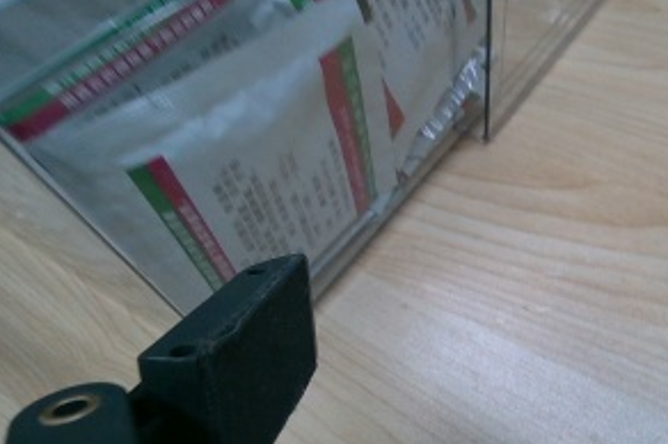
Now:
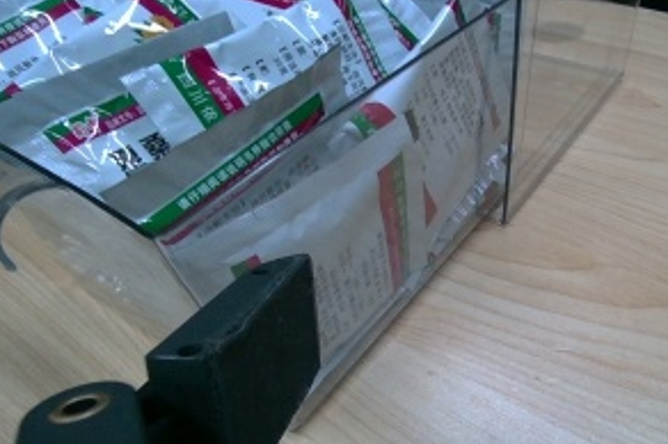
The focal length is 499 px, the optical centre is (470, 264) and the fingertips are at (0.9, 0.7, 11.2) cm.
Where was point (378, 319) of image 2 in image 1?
[342, 247]
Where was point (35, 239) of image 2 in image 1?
out of view
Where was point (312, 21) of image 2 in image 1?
out of view
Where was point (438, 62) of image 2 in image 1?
out of view
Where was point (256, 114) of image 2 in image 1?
out of view
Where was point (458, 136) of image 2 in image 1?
[424, 25]
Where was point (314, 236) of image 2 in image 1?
[241, 137]
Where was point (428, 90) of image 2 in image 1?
out of view
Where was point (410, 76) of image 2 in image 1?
out of view
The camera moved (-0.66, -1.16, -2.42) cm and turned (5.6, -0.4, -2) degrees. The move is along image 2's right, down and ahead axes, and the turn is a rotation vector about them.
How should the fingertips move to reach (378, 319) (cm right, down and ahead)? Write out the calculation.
Match in image 1: (342, 247)
Lens distortion: small
Without the rotation = (342, 247) rotated by (-5.6, 0.4, 2) degrees = (345, 291)
Shift in x = 345 - 378 = -33 px
Pixels from centre = 345 - 470 = -125 px
Depth = (focal length * move right - pixels from centre * move ahead) / shift = (499 * (-0.66) - (-125) * (-2.42)) / (-33) = (-329.34 - 302.5) / (-33) = -631.84 / (-33) = 19.1 cm
Right of the camera = (x - centre x) * depth / focal length = (378 - 470) * 19.1 / 499 = -3.5 cm
Down from the camera = (y - centre y) * depth / focal length = (319 - 264) * 19.1 / 499 = 2.1 cm
From the fingertips = (right, down, depth) - fingertips = (-3.5, 2.1, 19.1) - (0.9, 0.7, 11.2) = (-4.4, 1.4, 7.9) cm
Between the fingers? no
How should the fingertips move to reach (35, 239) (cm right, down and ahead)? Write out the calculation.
Match in image 1: out of view, so can't triangulate
Estimated depth: about 23.6 cm
Right of the camera: about -20.8 cm
Down from the camera: about -1.2 cm
From the fingertips = (right, down, depth) - fingertips = (-20.8, -1.2, 23.6) - (0.9, 0.7, 11.2) = (-21.7, -1.9, 12.4) cm
Between the fingers? no
